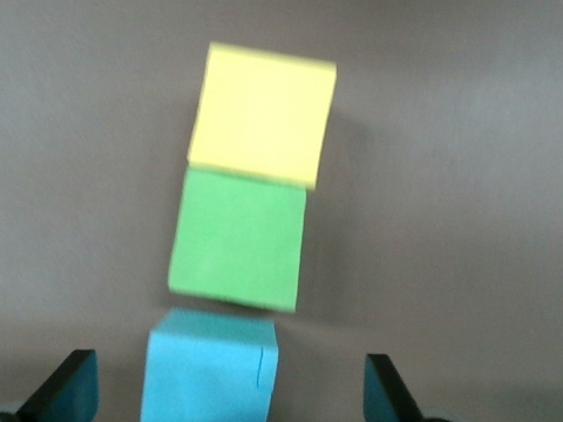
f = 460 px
camera depth of the spot at column 510, row 208 (cm) = 28.0
camera-to-spot at column 297, row 19 distance (cm) = 27.9
the spot at column 442, row 156 camera depth (cm) = 27.9
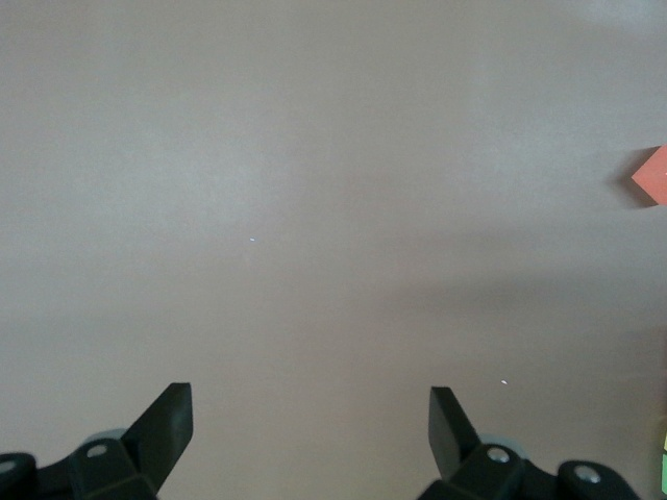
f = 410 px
camera depth of the spot at column 504, row 64 (cm) = 55.9
camera-to-spot at column 527, row 192 distance (cm) = 58.0
the spot at column 246, row 372 camera depth (cm) = 61.9
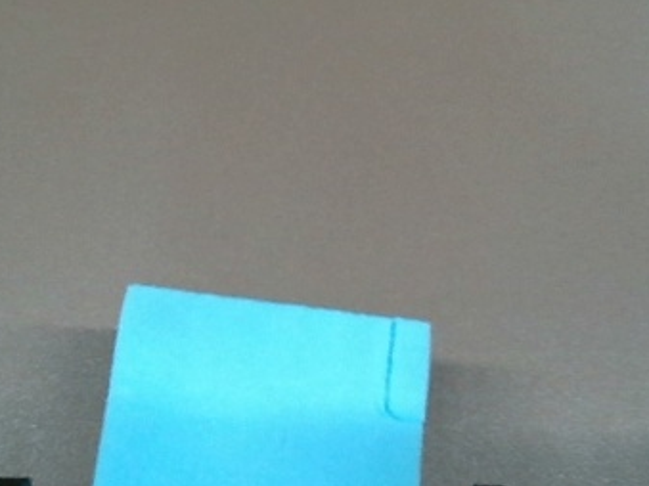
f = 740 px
camera depth of the spot at column 626, row 198 (cm) = 22.2
camera-to-spot at column 422, row 303 distance (cm) = 20.7
the spot at column 48, row 29 camera depth (cm) = 21.8
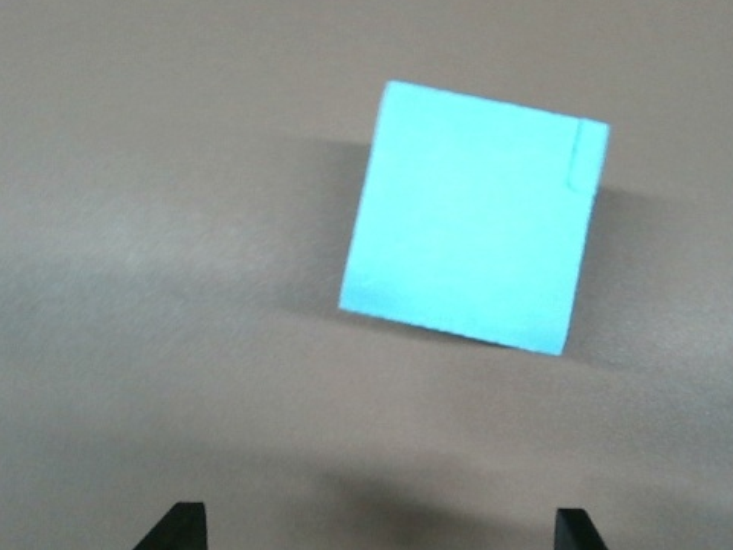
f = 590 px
camera depth of the spot at column 495, row 475 (cm) = 20.1
camera-to-spot at column 125, row 48 distance (cm) = 23.7
the spot at column 164, row 173 camera depth (cm) = 22.9
